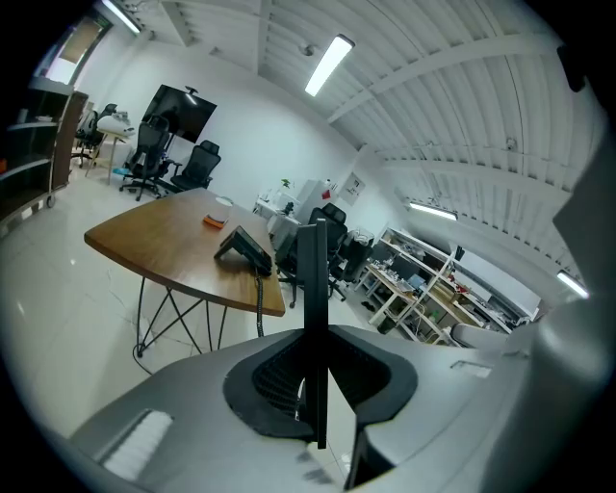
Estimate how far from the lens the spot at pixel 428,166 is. Approx. 1.70 m
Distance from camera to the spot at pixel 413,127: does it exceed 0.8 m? Yes
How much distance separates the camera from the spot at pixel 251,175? Approx. 2.18 m
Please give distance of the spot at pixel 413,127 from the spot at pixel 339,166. Approx. 1.45 m
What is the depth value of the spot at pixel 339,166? Approx. 2.57 m
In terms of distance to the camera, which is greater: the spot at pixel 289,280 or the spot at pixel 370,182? The spot at pixel 370,182
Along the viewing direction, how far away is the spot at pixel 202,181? Approx. 1.84 m
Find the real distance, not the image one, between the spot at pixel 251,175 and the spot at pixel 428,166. Approx. 2.85 m
